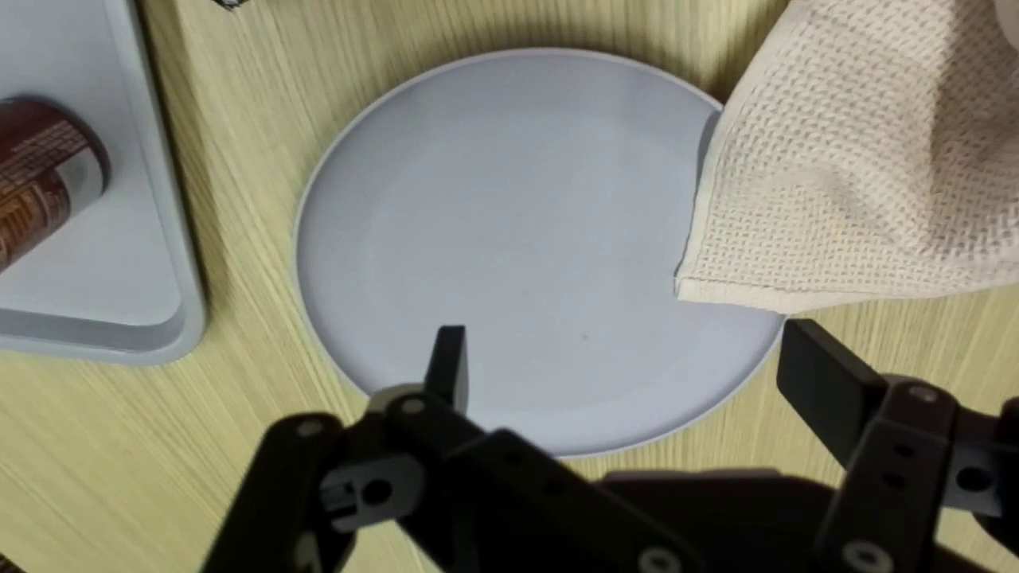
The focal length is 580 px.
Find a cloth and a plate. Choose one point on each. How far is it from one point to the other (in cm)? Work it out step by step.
Cloth: at (860, 174), depth ≈ 23.1 cm
Plate: at (517, 224), depth ≈ 30.1 cm
Gap in the image plane ≈ 13.7 cm
Depth gap = 30.1 - 23.1 = 7.0 cm
Straight-line distance = √(gap in the image plane² + depth gap²) = √(13.7² + 7.0²) = 15.4 cm
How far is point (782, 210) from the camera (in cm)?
27.1
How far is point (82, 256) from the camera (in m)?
0.328
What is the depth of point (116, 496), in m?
0.482
